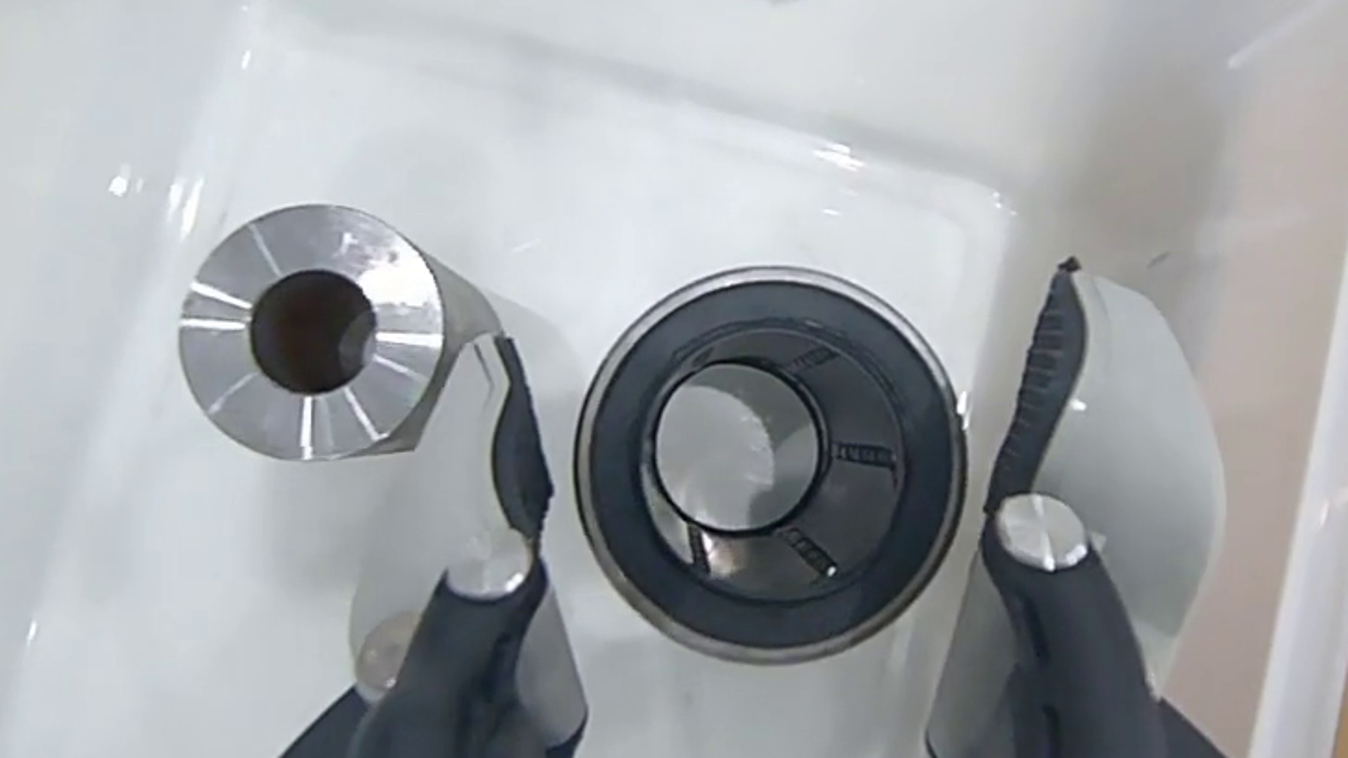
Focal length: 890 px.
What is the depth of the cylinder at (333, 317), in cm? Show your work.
Actual size: about 3.8 cm
Edges: (246, 447), (394, 228)
Size in the image = sqrt((394 - 246)^2 + (447 - 228)^2) = 264 px
Depth = focal length * actual size / size in the image = 890 * 3.8 / 264 = 12.8 cm
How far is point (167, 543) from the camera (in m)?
0.17
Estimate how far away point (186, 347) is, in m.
0.13
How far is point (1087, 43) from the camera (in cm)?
13.8
